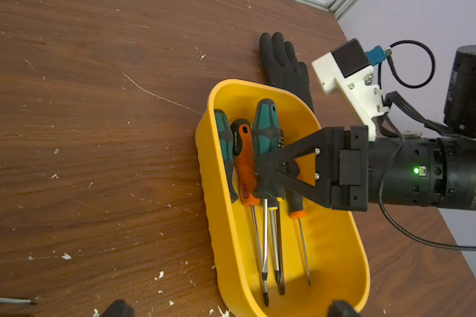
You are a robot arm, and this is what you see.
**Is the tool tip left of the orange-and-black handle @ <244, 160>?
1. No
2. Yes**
2

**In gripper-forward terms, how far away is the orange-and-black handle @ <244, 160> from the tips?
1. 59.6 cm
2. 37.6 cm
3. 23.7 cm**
3

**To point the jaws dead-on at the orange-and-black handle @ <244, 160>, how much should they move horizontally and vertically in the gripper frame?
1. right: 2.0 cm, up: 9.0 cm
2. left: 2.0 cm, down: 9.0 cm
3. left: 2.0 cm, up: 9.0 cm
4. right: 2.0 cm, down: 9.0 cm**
4

